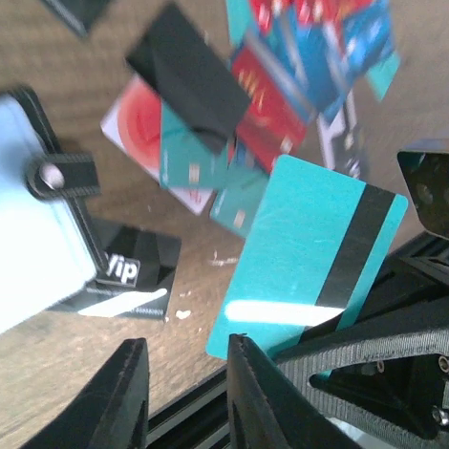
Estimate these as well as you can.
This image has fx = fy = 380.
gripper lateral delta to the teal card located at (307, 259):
right: 47 mm
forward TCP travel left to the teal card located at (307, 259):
56 mm
